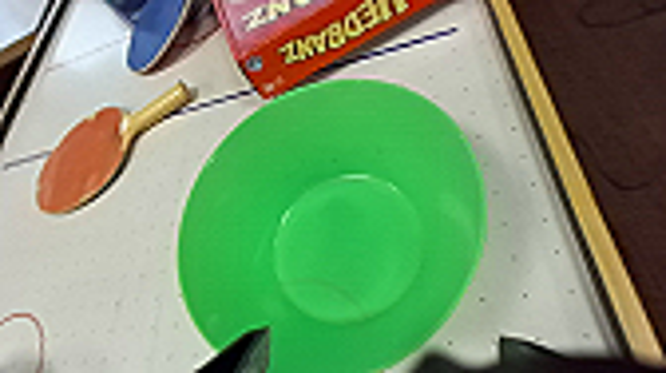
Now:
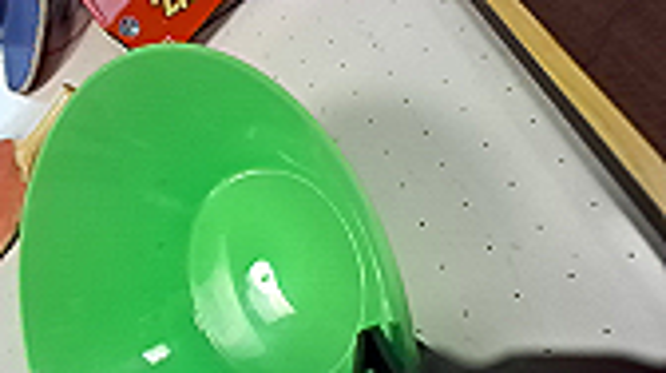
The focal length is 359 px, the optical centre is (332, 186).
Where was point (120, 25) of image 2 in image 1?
[249, 60]
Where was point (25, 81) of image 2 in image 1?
[148, 64]
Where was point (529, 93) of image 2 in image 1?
[560, 228]
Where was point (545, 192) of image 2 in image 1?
[549, 313]
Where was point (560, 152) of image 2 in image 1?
[571, 285]
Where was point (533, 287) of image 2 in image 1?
out of view
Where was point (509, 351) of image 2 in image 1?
out of view
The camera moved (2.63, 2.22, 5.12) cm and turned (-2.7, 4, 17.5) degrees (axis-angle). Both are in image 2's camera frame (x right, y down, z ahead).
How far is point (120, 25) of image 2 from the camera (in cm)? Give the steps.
Match in image 1: (249, 60)
Lens distortion: small
Without the rotation = (249, 60) rotated by (2.7, -4, -17.5) degrees = (183, 74)
Disparity in x = 183 − 120 = 63 px
Pixels from centre = 183 − 332 = -149 px
Depth = (focal length × move right − pixels from centre × move ahead) ÷ disparity = (359 × 2.63 − (-149) × 5.12) ÷ 63 = (944.17 − (-762.88)) ÷ 63 = 1707.05 ÷ 63 = 27.1 cm
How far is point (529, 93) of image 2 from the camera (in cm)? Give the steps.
Match in image 1: (560, 228)
Lens distortion: small
Without the rotation = (560, 228) rotated by (2.7, -4, -17.5) degrees = (526, 146)
Disparity in y = 146 − 93 = 53 px
Pixels from centre = 146 − 186 = -40 px
Depth = (focal length × move down − pixels from centre × move ahead) ÷ disparity = (359 × 2.22 − (-40) × 5.12) ÷ 53 = (796.98 − (-204.8)) ÷ 53 = 1001.78 ÷ 53 = 18.9 cm
